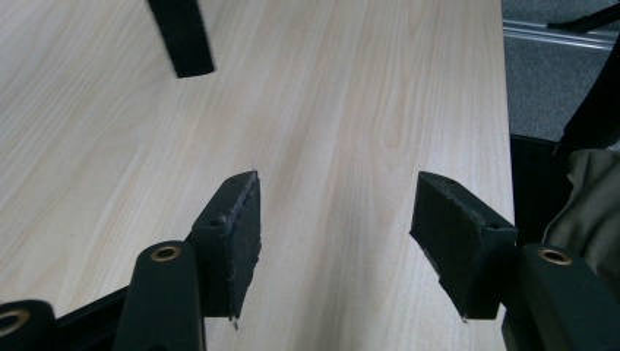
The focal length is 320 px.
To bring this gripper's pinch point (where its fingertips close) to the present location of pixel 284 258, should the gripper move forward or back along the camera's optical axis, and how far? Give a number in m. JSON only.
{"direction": "forward", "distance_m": 0.058}

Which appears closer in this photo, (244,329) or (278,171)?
(244,329)

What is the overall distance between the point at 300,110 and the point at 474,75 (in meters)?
0.127

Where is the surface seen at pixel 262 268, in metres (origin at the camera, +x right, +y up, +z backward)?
(-0.025, -0.049, -0.169)

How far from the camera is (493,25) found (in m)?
0.248

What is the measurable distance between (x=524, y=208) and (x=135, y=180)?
1.215 feet

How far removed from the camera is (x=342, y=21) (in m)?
0.254

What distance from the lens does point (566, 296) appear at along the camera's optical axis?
56 millimetres

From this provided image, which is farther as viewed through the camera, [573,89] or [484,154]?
[573,89]

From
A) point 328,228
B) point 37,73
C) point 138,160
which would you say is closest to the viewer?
point 328,228

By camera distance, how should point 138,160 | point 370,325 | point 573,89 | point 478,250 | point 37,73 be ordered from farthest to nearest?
point 573,89 → point 37,73 → point 138,160 → point 370,325 → point 478,250

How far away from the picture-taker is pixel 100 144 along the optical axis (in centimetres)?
20.7

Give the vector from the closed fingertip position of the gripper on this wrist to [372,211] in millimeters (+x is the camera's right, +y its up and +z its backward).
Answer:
(26, -13, -69)

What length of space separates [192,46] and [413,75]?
0.538ft

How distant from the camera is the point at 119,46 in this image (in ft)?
0.813

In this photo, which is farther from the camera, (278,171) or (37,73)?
(37,73)

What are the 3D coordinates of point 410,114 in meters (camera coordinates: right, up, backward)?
(0.067, 0.041, -0.211)

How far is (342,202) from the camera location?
0.607 feet

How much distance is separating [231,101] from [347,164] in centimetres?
9.2

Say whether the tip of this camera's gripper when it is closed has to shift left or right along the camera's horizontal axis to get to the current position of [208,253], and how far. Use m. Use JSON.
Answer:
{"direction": "left", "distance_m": 0.033}

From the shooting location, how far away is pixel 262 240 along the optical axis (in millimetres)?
176

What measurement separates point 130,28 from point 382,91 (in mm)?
209

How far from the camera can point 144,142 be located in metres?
0.207

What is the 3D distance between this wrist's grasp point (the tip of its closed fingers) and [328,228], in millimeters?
68

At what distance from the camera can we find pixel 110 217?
18.4cm

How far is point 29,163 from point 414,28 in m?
0.287

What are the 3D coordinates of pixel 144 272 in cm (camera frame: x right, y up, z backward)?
(-3.3, -1.9, -6.2)
